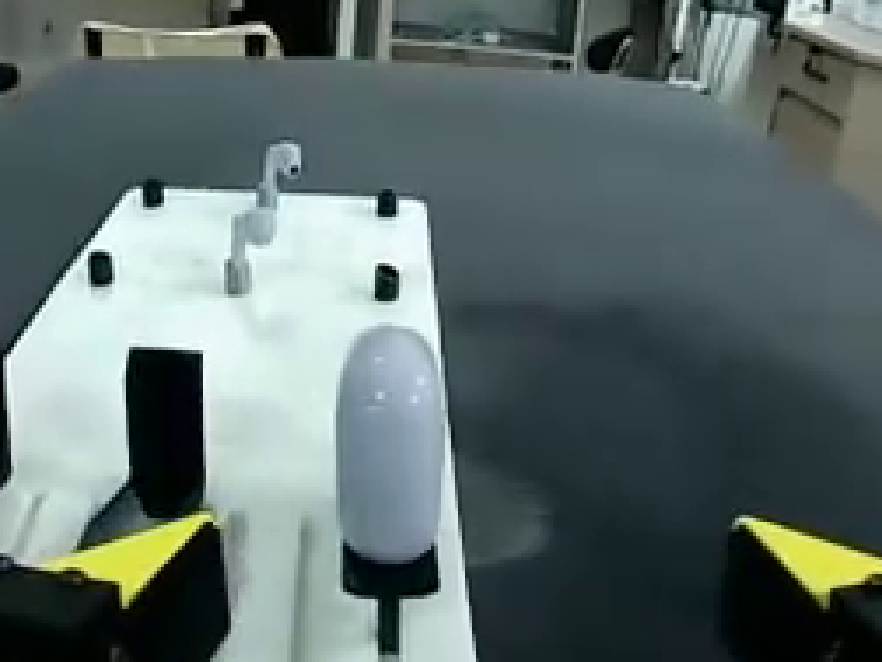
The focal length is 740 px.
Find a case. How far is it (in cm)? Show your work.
Location: (390, 443)
Opposite edges: (390, 327), (390, 597)
Size in pixels = 597 − 327 = 270 px
True size ≈ 5.8 cm
Distance = focal length × true size ÷ size in pixels = 740 × 5.8 ÷ 270 = 15.9 cm
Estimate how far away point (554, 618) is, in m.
0.171
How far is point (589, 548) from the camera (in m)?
0.194
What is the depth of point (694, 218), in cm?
42.3
